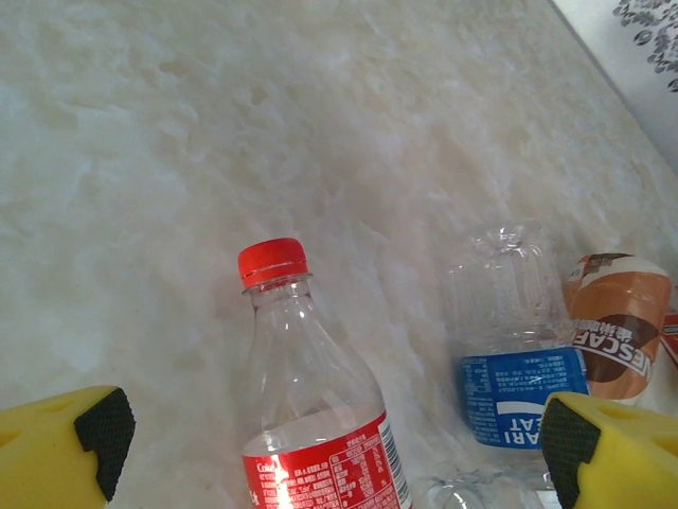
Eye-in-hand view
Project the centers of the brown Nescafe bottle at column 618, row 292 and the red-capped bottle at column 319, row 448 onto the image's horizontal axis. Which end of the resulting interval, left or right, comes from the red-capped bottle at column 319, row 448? left
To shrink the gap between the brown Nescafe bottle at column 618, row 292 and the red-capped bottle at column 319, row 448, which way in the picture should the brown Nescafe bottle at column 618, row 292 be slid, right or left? left
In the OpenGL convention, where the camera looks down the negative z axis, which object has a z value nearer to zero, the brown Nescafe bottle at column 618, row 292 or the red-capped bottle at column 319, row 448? the red-capped bottle
